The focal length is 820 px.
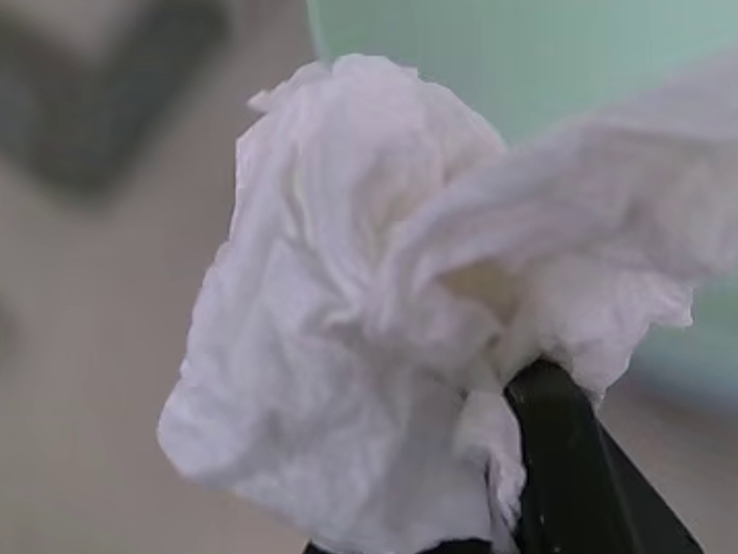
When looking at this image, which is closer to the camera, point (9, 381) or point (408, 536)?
point (408, 536)

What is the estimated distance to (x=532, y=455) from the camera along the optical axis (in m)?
0.065

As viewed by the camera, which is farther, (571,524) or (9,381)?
(9,381)

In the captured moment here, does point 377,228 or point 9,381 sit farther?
point 9,381

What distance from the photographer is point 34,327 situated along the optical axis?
186mm

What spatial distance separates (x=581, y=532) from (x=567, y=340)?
2.1 centimetres

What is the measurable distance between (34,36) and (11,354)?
3.80 inches

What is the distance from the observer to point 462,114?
0.254ft

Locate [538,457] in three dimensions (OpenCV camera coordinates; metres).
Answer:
(0.014, 0.015, 0.064)

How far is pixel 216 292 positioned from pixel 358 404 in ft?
0.051

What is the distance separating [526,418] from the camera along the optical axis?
0.068 meters

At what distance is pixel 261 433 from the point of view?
2.51 inches

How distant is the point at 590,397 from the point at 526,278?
0.014 m

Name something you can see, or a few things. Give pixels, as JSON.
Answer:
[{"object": "crumpled white tissue", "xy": [402, 311]}]

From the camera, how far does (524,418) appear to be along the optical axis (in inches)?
2.67

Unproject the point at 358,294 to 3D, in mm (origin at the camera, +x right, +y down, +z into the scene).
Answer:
(-1, 1, 66)

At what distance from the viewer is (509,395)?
7.1 centimetres

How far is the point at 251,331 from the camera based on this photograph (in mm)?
65
